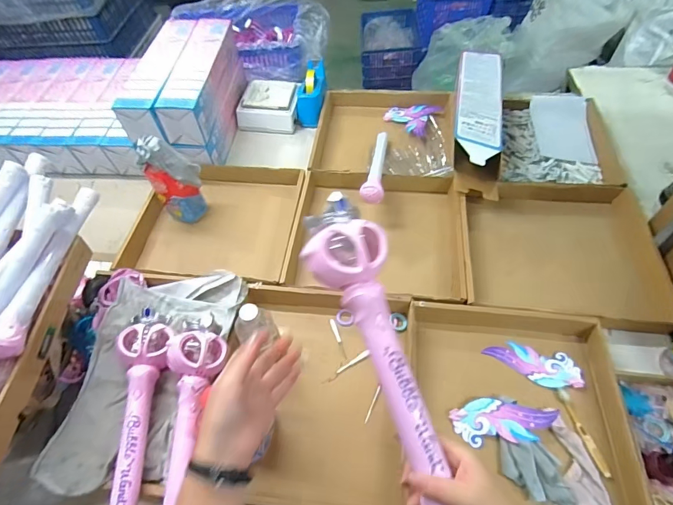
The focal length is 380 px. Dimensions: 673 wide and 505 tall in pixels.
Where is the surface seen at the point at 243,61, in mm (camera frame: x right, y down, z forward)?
(-301, -617, 1219)

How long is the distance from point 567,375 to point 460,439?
23.5 centimetres

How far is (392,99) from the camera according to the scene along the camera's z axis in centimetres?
115.6

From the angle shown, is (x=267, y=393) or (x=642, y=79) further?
(x=642, y=79)

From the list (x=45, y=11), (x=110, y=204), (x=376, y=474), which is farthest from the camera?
(x=45, y=11)

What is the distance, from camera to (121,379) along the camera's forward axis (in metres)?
0.68

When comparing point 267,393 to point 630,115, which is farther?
point 630,115

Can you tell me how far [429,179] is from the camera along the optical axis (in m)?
0.95

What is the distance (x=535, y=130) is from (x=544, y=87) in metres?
0.97

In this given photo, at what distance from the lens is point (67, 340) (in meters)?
0.74

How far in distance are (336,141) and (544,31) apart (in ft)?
4.07

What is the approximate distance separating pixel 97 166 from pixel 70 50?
4.483 feet

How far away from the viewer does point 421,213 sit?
0.95m

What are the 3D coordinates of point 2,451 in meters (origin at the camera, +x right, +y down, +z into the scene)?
(-0.454, 0.270, 0.513)

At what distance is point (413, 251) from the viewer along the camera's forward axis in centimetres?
89.8

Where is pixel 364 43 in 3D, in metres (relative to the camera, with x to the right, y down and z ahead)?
(0.175, -1.308, 2.366)

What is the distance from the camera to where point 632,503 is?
57.3 cm

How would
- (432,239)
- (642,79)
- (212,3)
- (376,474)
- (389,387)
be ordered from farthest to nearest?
(212,3) > (642,79) > (432,239) > (376,474) > (389,387)

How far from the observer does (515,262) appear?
82.9cm

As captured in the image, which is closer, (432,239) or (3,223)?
(3,223)

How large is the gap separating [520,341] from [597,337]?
0.13 m

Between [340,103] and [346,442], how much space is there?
36.82 inches

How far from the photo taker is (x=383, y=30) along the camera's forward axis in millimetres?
2342
